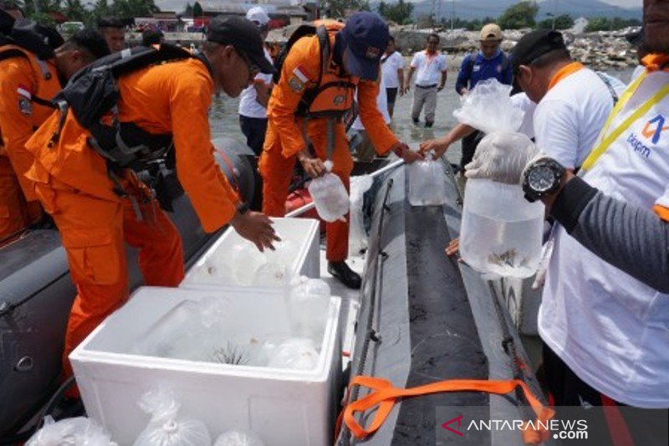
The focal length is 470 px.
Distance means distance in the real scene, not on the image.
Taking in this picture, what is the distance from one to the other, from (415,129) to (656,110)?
8.26 meters

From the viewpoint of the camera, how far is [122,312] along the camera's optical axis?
1.84 m

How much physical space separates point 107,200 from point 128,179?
137 mm

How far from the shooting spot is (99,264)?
6.11ft

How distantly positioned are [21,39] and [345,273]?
2.31m

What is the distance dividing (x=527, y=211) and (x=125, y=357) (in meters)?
1.46

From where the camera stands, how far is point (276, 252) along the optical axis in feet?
8.77

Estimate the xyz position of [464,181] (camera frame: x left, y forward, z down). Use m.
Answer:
(-1.64, 5.91, -0.53)

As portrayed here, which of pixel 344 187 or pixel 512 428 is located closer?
pixel 512 428

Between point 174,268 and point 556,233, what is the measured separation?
174 cm

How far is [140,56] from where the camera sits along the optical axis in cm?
180

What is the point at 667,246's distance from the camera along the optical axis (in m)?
0.94

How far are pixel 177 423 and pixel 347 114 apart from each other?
225 centimetres

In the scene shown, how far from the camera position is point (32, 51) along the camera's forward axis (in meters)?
2.58

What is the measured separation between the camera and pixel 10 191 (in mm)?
2715

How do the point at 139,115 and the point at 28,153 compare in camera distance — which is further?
the point at 28,153

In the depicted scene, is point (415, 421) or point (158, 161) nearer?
point (415, 421)

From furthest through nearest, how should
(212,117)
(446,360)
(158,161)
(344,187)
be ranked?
(212,117)
(344,187)
(158,161)
(446,360)

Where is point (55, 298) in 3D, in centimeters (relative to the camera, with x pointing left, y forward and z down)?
(121, 204, 33)

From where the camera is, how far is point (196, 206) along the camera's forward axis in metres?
1.77

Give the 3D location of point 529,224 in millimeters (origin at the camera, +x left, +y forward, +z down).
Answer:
(-697, 1677, 6)

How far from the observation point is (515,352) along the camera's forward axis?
5.41ft

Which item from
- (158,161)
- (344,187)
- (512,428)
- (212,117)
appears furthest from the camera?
(212,117)
